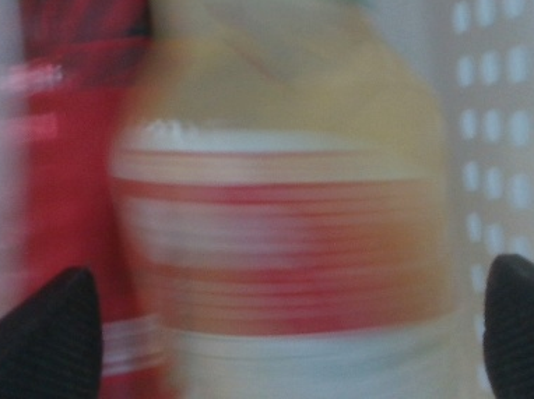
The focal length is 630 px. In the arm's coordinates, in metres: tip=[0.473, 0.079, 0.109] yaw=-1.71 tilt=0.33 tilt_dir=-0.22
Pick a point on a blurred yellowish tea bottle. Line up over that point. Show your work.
Blurred yellowish tea bottle: pixel (284, 218)
Going straight down, the gripper lands at: (285, 248)
Error right in the image ≈ 0.001 m
Error up in the image ≈ 0.008 m
Image right, in the arm's axes = (cos(yaw), sin(yaw)) = (cos(-1.71), sin(-1.71)) = (-0.139, -0.990)
Image up, in the arm's axes = (-sin(yaw), cos(yaw)) = (0.990, -0.139)
Move = error right × image right + error up × image up = 0.001 × (-0.139, -0.990) + 0.008 × (0.990, -0.139) = (0.008, -0.002) m
New position = tip + move = (0.473, 0.079) + (0.008, -0.002) = (0.481, 0.077) m
Length of the move = √(0.008² + (-0.002)²) = 0.008 m
Lined up already (within 0.02 m)? 0.008 < 0.02, so yes
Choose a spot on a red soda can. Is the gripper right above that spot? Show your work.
Red soda can: pixel (69, 92)
Going straight down, the gripper lands at: (285, 248)
Error right in the image ≈ -0.052 m
Error up in the image ≈ 0.043 m
Image right, in the arm's axes = (cos(yaw), sin(yaw)) = (cos(-1.71), sin(-1.71)) = (-0.139, -0.990)
Image up, in the arm's axes = (-sin(yaw), cos(yaw)) = (0.990, -0.139)
Move = error right × image right + error up × image up = -0.052 × (-0.139, -0.990) + 0.043 × (0.990, -0.139) = (0.050, 0.046) m
New position = tip + move = (0.473, 0.079) + (0.050, 0.046) = (0.523, 0.125) m
Length of the move = √(0.050² + 0.046²) = 0.068 m
Lined up (within 0.02 m)? 0.068 ≥ 0.02, so no
